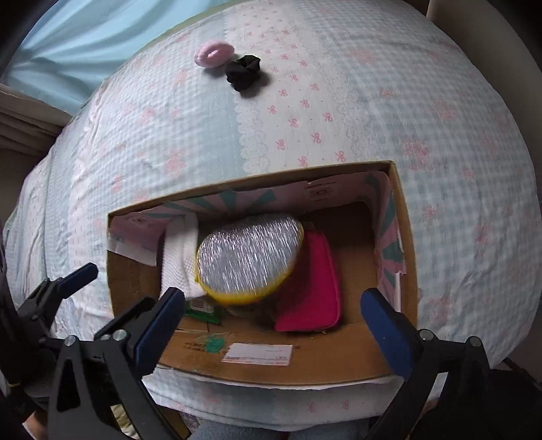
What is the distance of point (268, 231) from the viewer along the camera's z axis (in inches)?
6.99

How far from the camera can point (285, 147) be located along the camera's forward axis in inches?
10.08

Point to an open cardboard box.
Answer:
[406,244]

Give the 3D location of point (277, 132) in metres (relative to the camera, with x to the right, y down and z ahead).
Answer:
(0.009, -0.133, 0.259)

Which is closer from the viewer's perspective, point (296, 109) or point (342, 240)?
point (342, 240)

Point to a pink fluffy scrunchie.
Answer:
(213, 53)

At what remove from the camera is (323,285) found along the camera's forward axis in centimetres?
18.6

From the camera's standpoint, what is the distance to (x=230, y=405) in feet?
0.777

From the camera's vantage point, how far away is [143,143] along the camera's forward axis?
32.2 centimetres

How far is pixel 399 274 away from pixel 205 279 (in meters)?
0.164

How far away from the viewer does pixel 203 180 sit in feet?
0.925

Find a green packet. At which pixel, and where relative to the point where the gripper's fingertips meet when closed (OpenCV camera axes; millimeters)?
(203, 310), offset (-87, 63, 110)

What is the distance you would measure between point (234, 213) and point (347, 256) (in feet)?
0.438

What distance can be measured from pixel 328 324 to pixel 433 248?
0.160 m

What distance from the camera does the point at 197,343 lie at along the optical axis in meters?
0.207

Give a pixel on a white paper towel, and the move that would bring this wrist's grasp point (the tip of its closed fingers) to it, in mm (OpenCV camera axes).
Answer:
[178,257], offset (-107, -7, 90)

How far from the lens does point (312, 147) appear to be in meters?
0.246

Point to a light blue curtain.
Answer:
(84, 44)

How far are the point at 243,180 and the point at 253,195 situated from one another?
0.022 m

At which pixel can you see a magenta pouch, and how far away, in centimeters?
[313, 290], 18.5 centimeters

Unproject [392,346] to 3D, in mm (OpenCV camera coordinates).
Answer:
(56, 53, 73)

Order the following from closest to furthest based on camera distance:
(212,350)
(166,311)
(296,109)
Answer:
(166,311)
(212,350)
(296,109)

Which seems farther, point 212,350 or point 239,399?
point 239,399
